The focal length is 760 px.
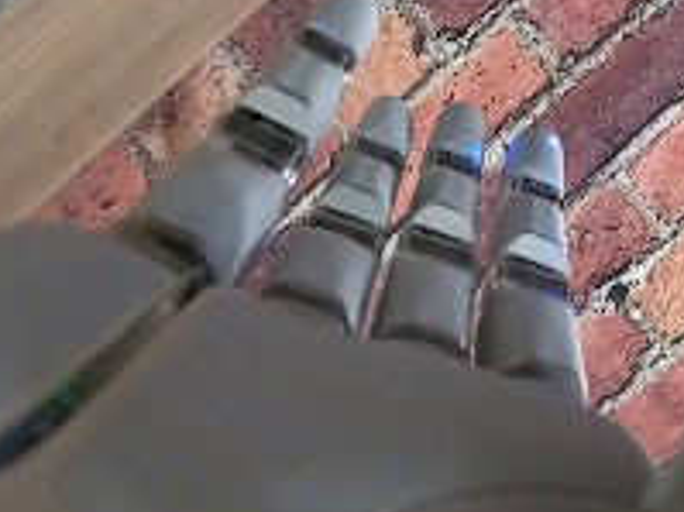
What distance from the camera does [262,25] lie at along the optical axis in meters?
0.576

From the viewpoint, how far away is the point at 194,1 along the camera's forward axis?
1.522 feet

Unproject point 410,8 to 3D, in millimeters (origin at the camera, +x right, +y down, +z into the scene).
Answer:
(54, -174, 565)

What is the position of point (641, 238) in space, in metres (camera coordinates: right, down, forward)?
(0.237, -0.012, 0.569)

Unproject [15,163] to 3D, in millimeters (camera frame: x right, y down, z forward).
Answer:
(-184, -54, 492)

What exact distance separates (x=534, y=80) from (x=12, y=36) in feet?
1.156

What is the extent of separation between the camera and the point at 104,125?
548mm

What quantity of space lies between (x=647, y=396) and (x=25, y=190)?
1.556 ft

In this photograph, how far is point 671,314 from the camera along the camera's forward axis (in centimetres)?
57.7

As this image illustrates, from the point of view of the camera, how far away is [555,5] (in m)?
0.542

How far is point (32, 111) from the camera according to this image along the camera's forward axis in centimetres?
44.5

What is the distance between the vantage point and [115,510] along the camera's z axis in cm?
6.3

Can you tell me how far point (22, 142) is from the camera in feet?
1.543

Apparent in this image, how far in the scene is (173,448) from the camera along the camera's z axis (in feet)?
0.220
